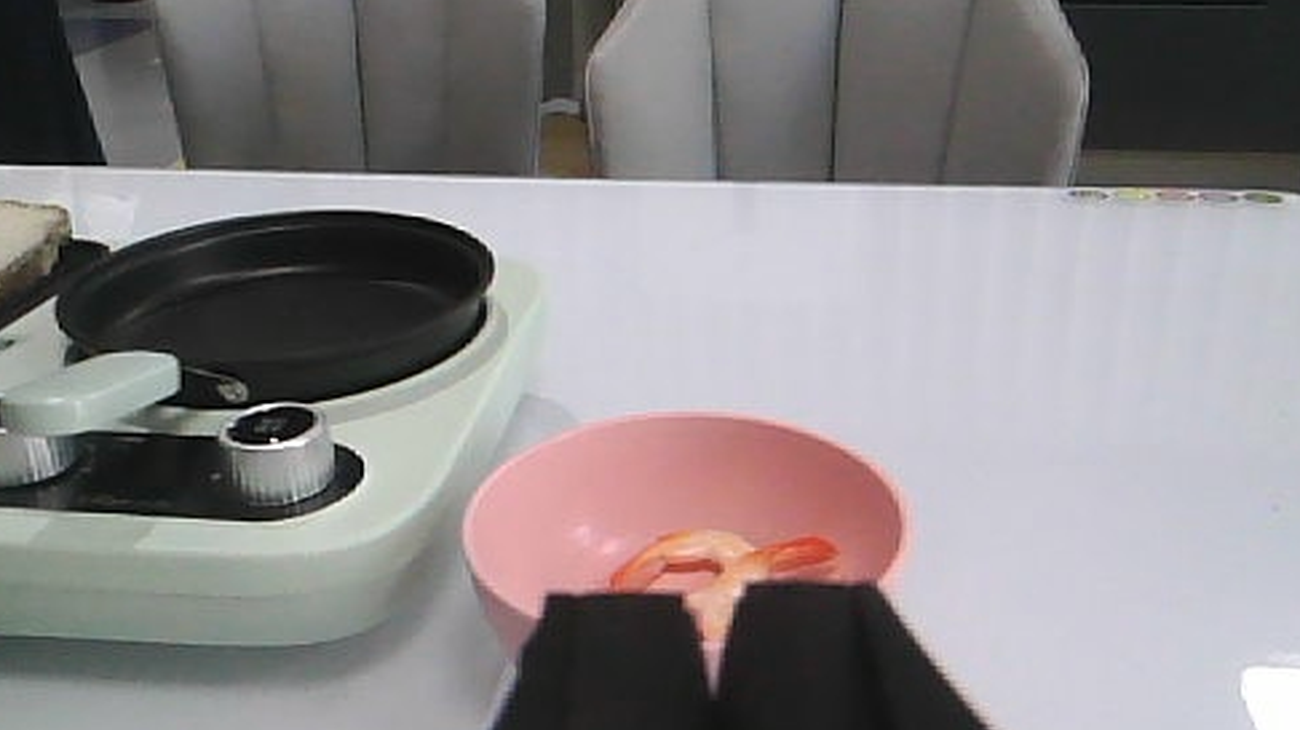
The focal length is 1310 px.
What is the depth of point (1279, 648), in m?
0.43
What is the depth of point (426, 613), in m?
0.45
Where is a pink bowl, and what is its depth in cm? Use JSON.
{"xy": [592, 493], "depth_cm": 43.8}
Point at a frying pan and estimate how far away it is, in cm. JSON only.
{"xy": [300, 306], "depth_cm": 55.4}
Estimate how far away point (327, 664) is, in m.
0.42
